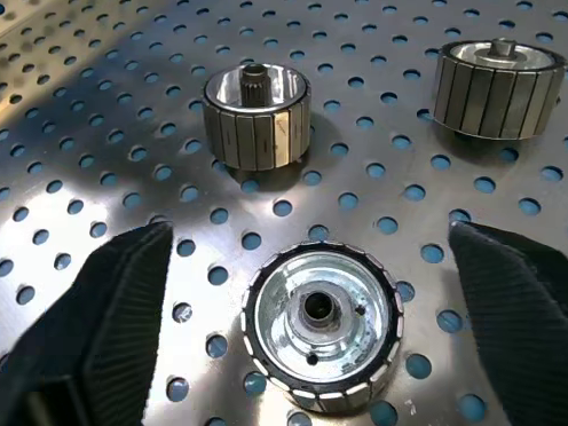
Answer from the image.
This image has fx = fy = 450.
Where along the depth axis is the spot at <369, 275>, counting from the camera?
1. 6 centimetres 2. 38 centimetres 3. 20 centimetres 4. 11 centimetres

4

From where this photo was taken, how far away is the spot at <218, 147>?
1. 15 centimetres 2. 32 centimetres

1

What's the depth to the spot at <46, 147>?
1. 39 centimetres 2. 187 centimetres 3. 85 centimetres 4. 18 centimetres

4

Assess if the spot at <159, 424> is at a larger distance from the camera than the spot at <486, 286>.
1. Yes 2. No

1

Which is farther out, the spot at <144, 377> or the spot at <170, 16>?
1. the spot at <144, 377> 2. the spot at <170, 16>

2

